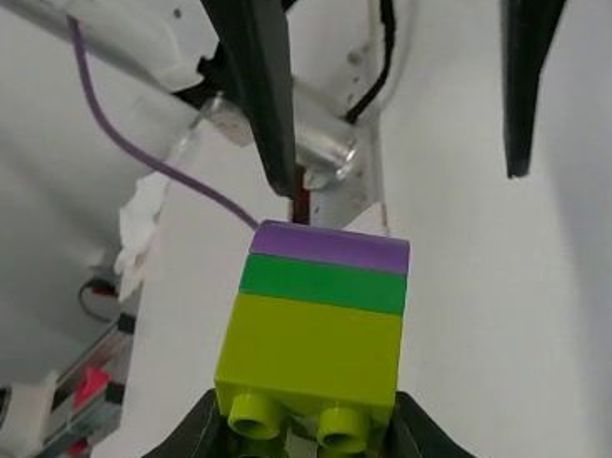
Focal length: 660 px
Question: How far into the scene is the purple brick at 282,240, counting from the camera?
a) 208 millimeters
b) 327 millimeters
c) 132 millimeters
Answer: c) 132 millimeters

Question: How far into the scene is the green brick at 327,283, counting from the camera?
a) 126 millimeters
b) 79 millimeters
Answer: a) 126 millimeters

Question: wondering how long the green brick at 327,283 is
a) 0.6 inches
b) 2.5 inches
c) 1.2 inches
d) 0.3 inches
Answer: c) 1.2 inches

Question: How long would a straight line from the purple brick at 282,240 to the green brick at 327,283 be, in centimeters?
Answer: 1.4 centimeters

